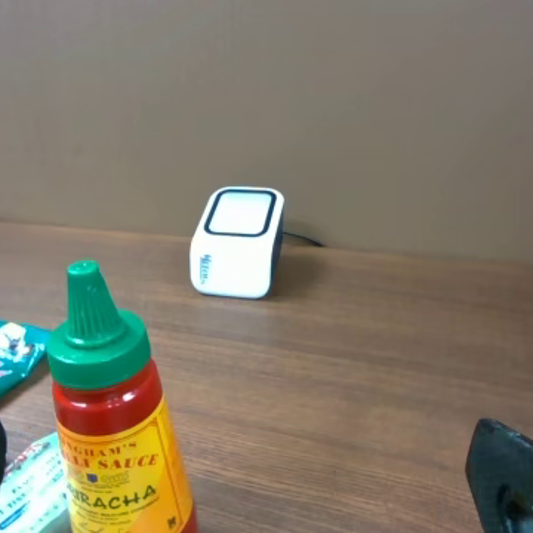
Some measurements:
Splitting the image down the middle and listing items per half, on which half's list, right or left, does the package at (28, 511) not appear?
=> right
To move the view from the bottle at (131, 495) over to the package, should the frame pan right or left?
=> left
